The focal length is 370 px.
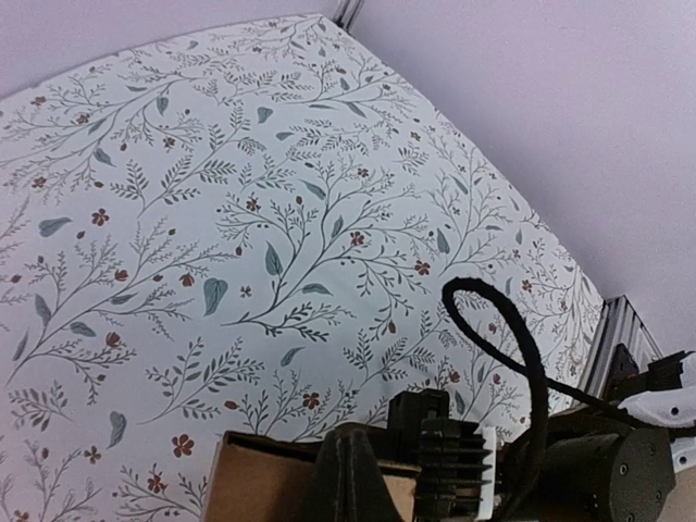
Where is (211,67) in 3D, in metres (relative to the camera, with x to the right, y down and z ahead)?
(-0.169, -0.238, 0.409)

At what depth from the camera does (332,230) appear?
35.9 centimetres

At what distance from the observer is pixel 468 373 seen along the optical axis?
1.114 feet

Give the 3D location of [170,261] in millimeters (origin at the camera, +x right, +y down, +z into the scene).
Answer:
(-144, 5, 283)

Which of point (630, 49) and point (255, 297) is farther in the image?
point (630, 49)

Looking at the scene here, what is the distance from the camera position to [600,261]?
1.776 ft

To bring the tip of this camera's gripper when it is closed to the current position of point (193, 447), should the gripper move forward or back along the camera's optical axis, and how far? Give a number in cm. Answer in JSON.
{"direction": "forward", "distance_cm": 13.2}

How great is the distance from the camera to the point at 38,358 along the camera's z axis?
0.20 m

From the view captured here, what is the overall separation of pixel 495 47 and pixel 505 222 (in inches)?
11.13

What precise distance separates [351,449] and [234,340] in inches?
8.42

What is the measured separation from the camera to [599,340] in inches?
17.84

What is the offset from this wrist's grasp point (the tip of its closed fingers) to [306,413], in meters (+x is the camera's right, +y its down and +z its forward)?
(-0.030, 0.069, 0.176)

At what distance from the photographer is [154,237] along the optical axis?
28.7 centimetres

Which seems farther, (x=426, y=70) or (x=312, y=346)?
(x=426, y=70)

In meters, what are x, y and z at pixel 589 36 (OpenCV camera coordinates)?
(0.346, -0.310, 0.381)

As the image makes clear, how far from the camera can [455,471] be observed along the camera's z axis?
10.6 cm

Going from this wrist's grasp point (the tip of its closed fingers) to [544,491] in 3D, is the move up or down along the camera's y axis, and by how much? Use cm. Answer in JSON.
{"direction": "down", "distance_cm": 6.7}

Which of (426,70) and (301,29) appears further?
(426,70)

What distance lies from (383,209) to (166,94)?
0.28m

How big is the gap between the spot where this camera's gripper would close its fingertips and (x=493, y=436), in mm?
62

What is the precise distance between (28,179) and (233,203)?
21.0 centimetres

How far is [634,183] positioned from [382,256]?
0.43 metres

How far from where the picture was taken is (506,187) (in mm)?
518

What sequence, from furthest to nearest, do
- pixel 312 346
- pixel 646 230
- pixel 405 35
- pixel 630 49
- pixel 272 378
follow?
pixel 405 35, pixel 646 230, pixel 630 49, pixel 312 346, pixel 272 378

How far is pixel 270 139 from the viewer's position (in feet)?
1.27

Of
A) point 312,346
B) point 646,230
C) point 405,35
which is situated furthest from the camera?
point 405,35

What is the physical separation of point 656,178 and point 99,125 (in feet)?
2.39
